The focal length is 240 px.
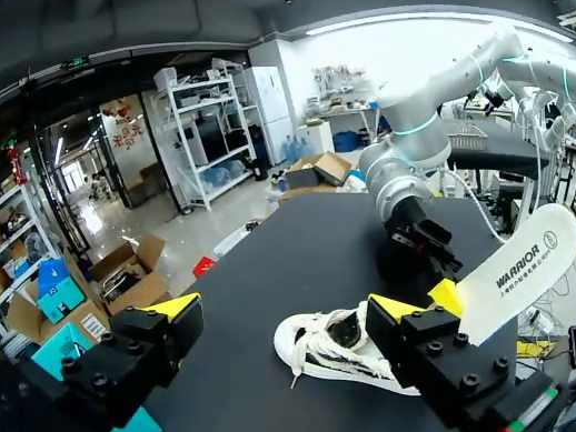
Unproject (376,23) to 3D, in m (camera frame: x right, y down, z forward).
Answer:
(1.704, -3.676, 3.127)

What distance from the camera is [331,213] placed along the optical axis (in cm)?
69.2

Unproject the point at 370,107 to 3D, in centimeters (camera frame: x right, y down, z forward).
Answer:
(152.5, -200.0, 380.4)

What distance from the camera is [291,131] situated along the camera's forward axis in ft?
14.549

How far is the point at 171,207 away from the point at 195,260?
5.999 ft

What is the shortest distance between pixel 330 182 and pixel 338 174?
7.3 centimetres

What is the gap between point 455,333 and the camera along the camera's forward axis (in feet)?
0.203

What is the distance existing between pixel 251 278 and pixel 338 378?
11.99 inches

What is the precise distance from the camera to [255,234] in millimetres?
686

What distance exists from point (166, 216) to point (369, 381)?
3.655 m

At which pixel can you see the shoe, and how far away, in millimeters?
(328,342), 244 millimeters

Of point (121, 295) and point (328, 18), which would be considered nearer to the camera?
point (121, 295)

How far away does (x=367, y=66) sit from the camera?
3.717 m

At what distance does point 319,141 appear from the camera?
352.7 centimetres

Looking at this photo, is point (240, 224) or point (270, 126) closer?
point (240, 224)

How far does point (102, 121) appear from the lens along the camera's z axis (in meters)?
2.122

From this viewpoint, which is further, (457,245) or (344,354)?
(457,245)

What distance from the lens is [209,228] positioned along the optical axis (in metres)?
2.621
